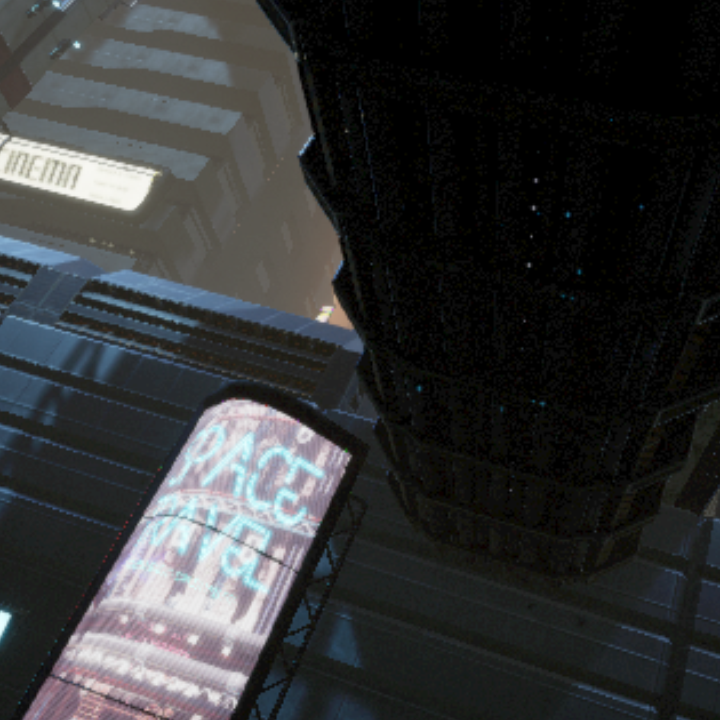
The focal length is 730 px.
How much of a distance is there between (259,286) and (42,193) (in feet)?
35.8

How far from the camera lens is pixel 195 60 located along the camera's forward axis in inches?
1489

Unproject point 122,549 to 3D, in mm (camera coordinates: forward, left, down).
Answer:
(10263, 3161, 2621)

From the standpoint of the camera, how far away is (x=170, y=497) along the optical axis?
11.1 metres

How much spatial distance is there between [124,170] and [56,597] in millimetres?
25001

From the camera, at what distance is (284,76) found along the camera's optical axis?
38.5 metres

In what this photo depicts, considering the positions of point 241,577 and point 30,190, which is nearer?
point 241,577

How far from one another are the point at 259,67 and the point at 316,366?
29754 millimetres

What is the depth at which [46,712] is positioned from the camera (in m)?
9.80

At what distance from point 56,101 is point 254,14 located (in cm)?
1072

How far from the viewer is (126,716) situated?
31.5 ft

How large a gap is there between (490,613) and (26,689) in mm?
6243

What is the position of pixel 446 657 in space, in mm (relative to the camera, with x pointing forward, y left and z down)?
(9145, -1143, 3898)

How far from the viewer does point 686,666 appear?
8563 millimetres

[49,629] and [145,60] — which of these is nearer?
[49,629]

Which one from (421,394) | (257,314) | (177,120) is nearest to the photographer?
(421,394)

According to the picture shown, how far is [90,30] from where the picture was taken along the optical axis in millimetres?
41214

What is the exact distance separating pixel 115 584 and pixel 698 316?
8856mm

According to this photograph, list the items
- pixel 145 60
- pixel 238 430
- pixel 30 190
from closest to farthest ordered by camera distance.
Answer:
pixel 238 430, pixel 30 190, pixel 145 60

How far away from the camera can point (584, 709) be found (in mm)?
8486

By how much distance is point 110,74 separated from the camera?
38.5m

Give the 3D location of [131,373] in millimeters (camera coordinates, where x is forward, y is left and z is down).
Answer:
(12575, 3614, 296)

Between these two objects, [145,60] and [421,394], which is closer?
[421,394]
